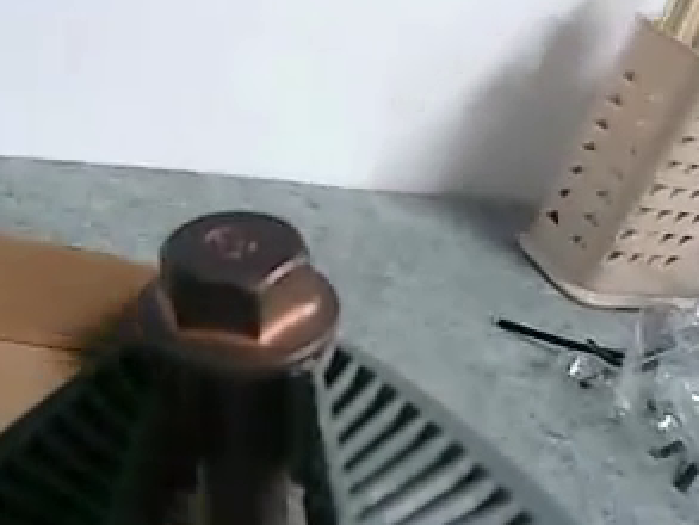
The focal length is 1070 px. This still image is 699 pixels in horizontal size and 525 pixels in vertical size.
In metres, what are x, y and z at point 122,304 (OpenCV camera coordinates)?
(-0.092, 0.017, 0.432)

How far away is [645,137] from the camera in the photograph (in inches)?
25.21

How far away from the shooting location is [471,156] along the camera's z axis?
74.0 centimetres

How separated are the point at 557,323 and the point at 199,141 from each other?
0.769ft

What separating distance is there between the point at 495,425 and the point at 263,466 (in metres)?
0.42

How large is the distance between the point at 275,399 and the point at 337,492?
0.78 inches

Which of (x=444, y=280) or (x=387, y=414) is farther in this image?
(x=444, y=280)

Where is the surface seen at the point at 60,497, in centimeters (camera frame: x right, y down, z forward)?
(-2.6, 2.1, 9.8)

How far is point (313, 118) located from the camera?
655mm

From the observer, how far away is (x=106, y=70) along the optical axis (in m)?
0.56

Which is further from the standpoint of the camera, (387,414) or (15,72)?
(15,72)

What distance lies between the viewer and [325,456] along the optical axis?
0.339 ft

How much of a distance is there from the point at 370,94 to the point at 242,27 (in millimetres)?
107

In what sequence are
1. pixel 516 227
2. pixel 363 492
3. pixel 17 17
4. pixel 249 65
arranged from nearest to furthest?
pixel 363 492
pixel 17 17
pixel 249 65
pixel 516 227

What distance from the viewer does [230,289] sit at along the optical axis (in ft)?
0.37

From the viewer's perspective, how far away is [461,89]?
699 millimetres

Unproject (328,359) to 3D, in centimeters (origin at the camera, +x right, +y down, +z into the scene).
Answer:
(-0.2, 1.1, 11.9)

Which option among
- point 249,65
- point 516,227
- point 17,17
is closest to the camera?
point 17,17

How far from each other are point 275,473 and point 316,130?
55.0 centimetres

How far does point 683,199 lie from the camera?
66.1 centimetres

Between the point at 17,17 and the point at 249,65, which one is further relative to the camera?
the point at 249,65

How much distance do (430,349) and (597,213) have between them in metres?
0.17

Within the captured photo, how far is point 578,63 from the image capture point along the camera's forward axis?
0.74 metres
